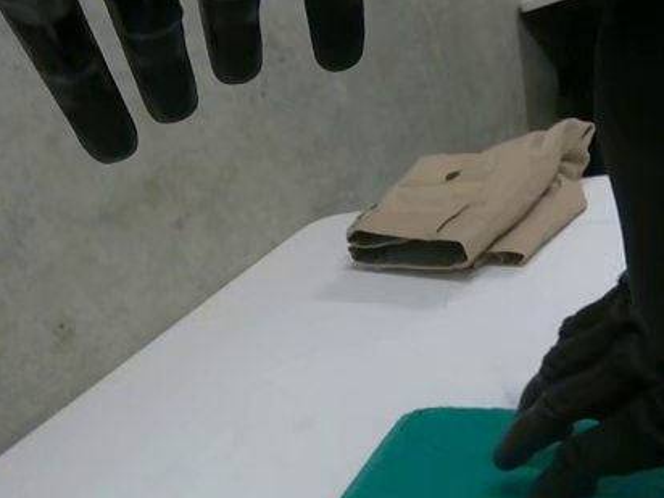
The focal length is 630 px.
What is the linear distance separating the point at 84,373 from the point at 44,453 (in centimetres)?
12.6

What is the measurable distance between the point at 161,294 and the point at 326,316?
0.857 ft

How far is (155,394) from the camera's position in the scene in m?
0.63

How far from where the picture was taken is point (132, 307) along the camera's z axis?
0.77 m

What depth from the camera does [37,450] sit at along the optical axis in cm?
61.7

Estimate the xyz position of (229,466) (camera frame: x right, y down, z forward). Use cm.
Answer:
(-7.6, 16.2, 46.2)

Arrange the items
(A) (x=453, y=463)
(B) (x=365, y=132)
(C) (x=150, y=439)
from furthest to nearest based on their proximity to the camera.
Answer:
(B) (x=365, y=132) → (C) (x=150, y=439) → (A) (x=453, y=463)

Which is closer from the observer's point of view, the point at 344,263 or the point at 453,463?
the point at 453,463

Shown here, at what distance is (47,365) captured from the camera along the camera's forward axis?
2.250ft

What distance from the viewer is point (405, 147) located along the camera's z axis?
4.034 feet

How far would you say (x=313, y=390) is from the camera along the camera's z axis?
519mm

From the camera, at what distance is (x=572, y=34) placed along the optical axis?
1.76 m

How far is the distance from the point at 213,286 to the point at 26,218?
0.26m

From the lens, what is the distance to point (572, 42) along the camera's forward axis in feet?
5.81

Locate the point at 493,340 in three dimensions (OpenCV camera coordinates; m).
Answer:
(0.127, 0.072, 0.490)

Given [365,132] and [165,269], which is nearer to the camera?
[165,269]

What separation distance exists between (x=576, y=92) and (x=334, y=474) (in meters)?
1.68

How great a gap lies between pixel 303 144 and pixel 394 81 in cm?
29.5

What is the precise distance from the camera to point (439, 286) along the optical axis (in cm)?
61.6

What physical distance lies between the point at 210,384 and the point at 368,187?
0.61 metres

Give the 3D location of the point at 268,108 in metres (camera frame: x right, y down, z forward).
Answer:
(-0.095, -0.209, 0.964)

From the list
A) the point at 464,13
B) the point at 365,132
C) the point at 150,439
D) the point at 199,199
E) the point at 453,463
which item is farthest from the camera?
the point at 464,13

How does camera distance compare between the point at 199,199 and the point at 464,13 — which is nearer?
the point at 199,199
